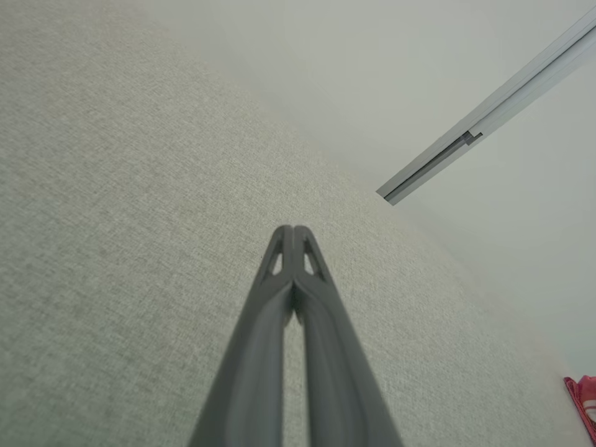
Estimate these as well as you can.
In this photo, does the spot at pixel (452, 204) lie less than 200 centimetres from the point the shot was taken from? Yes
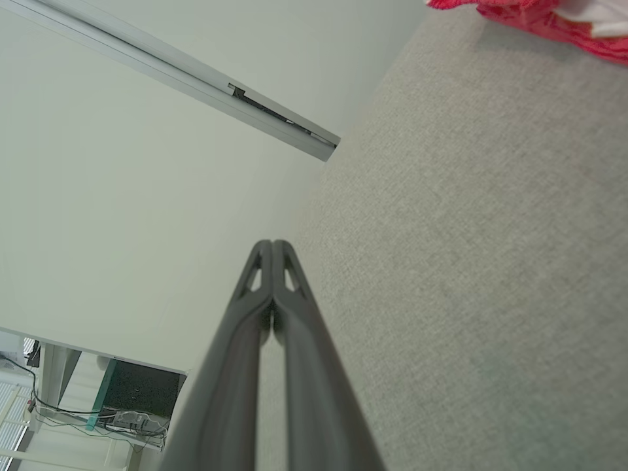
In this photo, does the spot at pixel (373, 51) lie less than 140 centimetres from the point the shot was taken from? Yes
